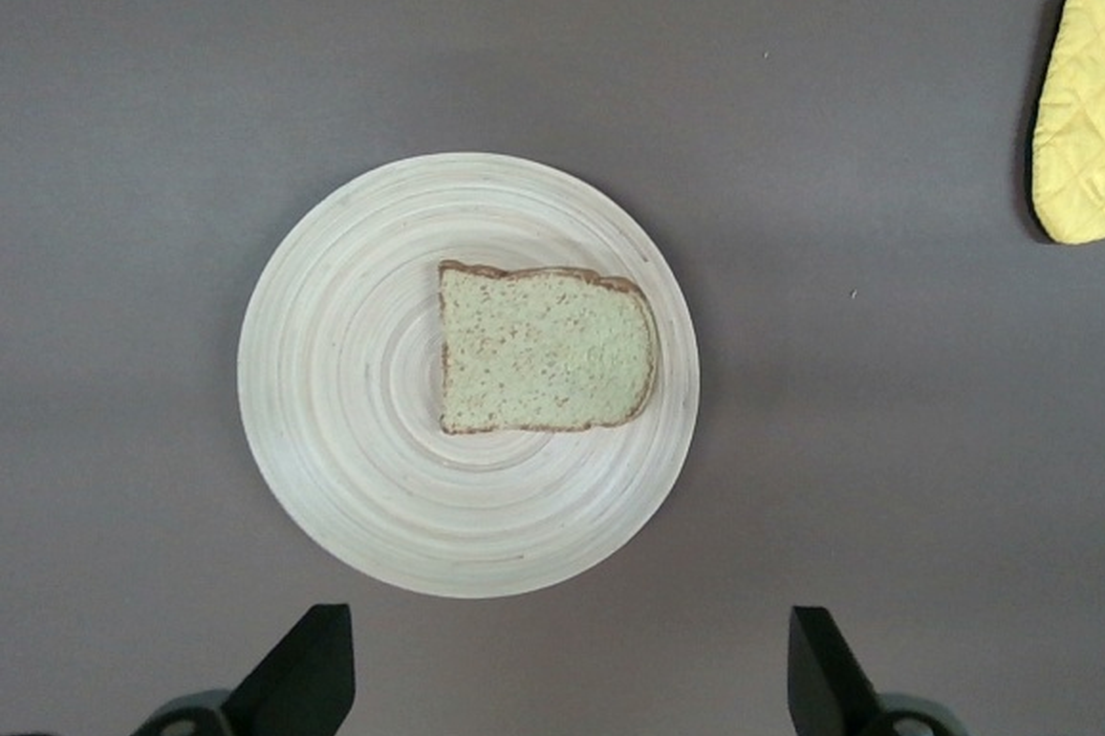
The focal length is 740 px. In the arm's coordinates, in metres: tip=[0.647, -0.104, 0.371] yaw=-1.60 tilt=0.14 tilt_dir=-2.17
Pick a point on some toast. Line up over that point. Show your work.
Toast: pixel (545, 348)
Where the gripper would land: (544, 382)
Gap right in the picture ≈ 0.002 m
Gap up in the picture ≈ 0.022 m
Picture right, in the arm's axes = (cos(yaw), sin(yaw)) = (cos(-1.60), sin(-1.60)) = (-0.029, -1.000)
Picture up, in the arm's axes = (-sin(yaw), cos(yaw)) = (1.000, -0.029)
Move = gap right · picture right + gap up · picture up = 0.002 · (-0.029, -1.000) + 0.022 · (1.000, -0.029) = (0.022, -0.003) m
New position = tip + move = (0.647, -0.104) + (0.022, -0.003) = (0.669, -0.107) m
Length of the move = √(0.022² + (-0.003)²) = 0.022 m
Lined up before the move (within 0.02 m)? 0.022 ≥ 0.02, so no
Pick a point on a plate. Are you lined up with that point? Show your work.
Plate: pixel (346, 383)
Where the gripper would land: (544, 382)
Gap right in the picture ≈ -0.133 m
Gap up in the picture ≈ 0.001 m
Picture right, in the arm's axes = (cos(yaw), sin(yaw)) = (cos(-1.60), sin(-1.60)) = (-0.029, -1.000)
Picture up, in the arm's axes = (-sin(yaw), cos(yaw)) = (1.000, -0.029)
Move = gap right · picture right + gap up · picture up = -0.133 · (-0.029, -1.000) + 0.001 · (1.000, -0.029) = (0.005, 0.133) m
New position = tip + move = (0.647, -0.104) + (0.005, 0.133) = (0.652, 0.029) m
Length of the move = √(0.005² + 0.133²) = 0.133 m
Lined up (within 0.02 m)? 0.133 ≥ 0.02, so no
